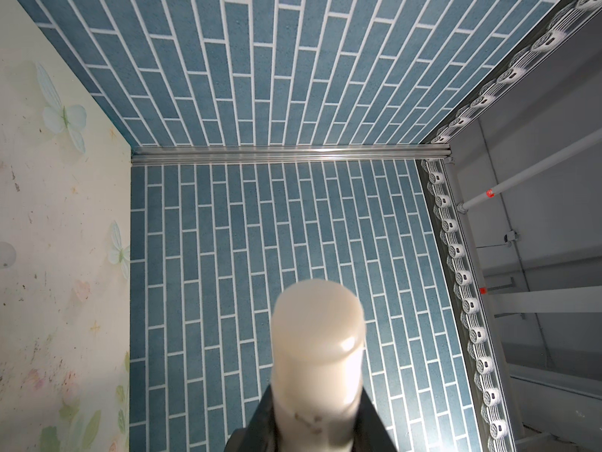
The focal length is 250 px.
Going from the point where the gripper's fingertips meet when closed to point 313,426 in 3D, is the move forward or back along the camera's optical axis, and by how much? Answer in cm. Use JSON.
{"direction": "back", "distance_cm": 3.1}

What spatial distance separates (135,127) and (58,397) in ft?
1.696

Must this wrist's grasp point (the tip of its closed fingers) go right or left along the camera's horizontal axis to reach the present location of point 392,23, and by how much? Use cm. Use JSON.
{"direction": "right", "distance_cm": 15.9}

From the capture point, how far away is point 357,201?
0.773m

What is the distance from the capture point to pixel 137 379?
22.04 inches

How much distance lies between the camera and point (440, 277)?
74.0 cm

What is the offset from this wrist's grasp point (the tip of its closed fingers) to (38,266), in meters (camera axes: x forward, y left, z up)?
(0.244, 0.335, 0.010)

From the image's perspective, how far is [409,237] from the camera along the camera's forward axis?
764mm

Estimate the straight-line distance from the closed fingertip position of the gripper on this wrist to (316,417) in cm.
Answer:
3.6

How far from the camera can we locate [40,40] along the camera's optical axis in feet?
1.310

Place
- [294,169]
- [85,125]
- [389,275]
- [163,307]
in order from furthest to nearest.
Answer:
[294,169] → [389,275] → [163,307] → [85,125]

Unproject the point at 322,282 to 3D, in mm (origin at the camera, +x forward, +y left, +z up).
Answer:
(65, -6, -14)

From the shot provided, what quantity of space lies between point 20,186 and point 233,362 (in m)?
0.477

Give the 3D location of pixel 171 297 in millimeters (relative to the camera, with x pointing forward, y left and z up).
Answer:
(620, 313, -163)

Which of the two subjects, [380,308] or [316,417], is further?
[380,308]

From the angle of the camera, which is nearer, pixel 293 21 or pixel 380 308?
pixel 293 21

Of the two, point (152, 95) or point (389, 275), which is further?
point (389, 275)

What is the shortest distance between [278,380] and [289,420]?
1.1cm

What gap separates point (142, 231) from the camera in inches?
25.80

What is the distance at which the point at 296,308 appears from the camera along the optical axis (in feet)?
0.194

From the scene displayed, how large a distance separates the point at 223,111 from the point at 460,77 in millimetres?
554

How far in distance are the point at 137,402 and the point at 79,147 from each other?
493 mm

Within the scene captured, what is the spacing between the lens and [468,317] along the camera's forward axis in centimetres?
71.8

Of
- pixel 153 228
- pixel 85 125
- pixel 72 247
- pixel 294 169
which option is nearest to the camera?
pixel 72 247

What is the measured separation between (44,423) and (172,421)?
30.3 cm

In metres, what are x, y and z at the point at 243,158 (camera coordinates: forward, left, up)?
(0.735, 0.159, 0.173)

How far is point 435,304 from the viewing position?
71.2 centimetres
